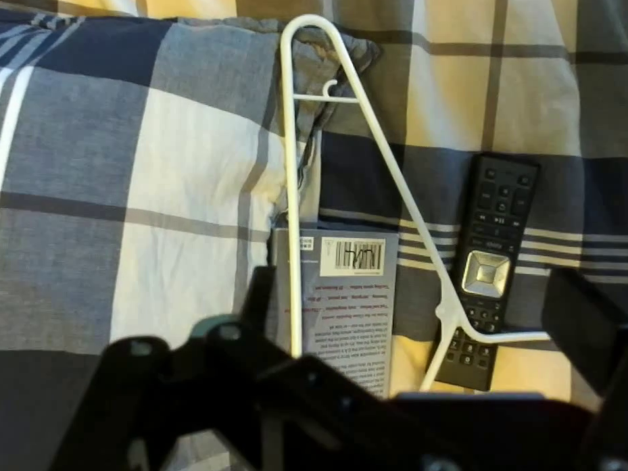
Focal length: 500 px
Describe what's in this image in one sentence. A white clothes hanger lies over a book with a barcode and a black remote on plaid bedding, with a dark gripper in the foreground.
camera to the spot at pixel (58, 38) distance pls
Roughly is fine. 0.29 m.
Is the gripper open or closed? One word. Open
